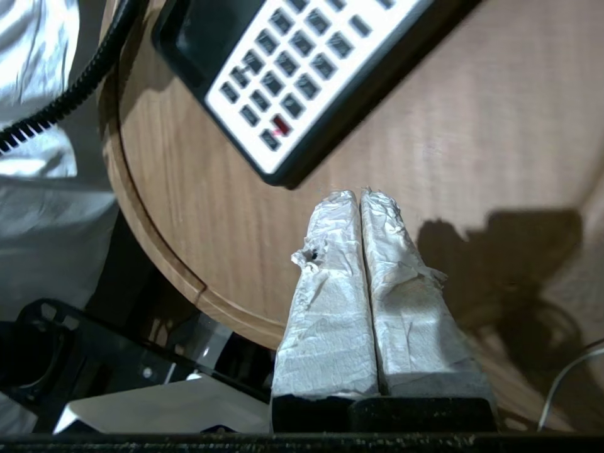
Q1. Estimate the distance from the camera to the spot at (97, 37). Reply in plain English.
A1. Estimated at 19.7 inches.

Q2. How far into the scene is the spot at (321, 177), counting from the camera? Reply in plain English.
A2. 11.3 inches, roughly.

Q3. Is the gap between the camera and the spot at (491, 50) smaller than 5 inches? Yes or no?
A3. No

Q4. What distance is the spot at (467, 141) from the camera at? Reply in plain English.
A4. Roughly 9.6 inches from the viewpoint.

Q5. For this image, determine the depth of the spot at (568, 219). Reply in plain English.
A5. I'd estimate 8.7 inches.

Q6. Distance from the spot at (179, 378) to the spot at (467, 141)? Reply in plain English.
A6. It's about 17.7 inches.

